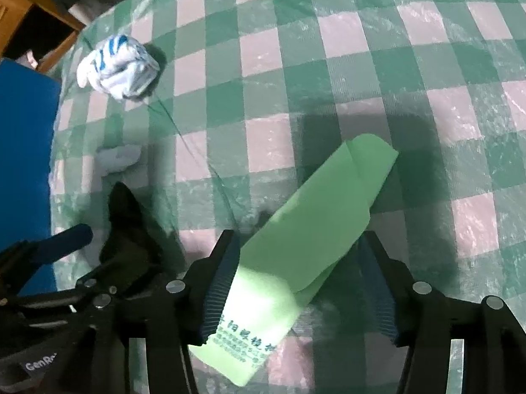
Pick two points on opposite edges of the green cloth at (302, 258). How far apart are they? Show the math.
Real size ~ 4.8 cm
Edge pixels: (261, 228), (327, 276)
Size in the image = sqrt((327 - 261)**2 + (276 - 228)**2) = 82 px
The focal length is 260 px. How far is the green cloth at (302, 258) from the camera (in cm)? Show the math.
Distance = focal length * real size / size in the image = 260 * 4.8 / 82 = 15.2 cm
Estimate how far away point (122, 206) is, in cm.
15.5
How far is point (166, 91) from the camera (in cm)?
18.7
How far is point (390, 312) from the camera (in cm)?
6.9
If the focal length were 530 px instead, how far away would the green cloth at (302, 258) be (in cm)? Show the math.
Distance = focal length * real size / size in the image = 530 * 4.8 / 82 = 31.0 cm
